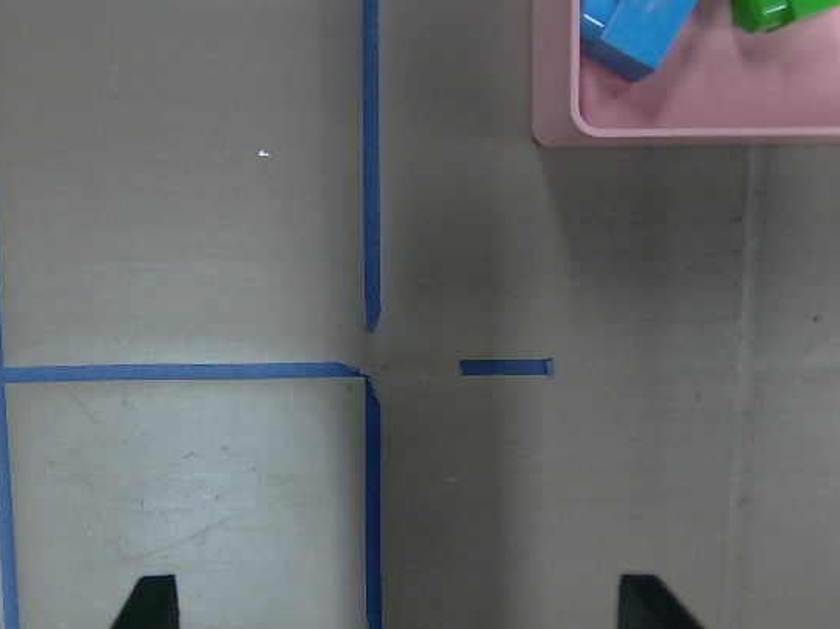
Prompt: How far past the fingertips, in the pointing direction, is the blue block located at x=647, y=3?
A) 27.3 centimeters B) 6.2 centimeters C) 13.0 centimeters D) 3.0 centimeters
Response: A

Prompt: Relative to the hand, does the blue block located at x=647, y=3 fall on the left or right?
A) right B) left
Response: A

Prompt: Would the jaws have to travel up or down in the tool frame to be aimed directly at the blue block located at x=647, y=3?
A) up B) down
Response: A

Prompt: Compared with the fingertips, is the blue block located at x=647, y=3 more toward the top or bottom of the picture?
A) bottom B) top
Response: B

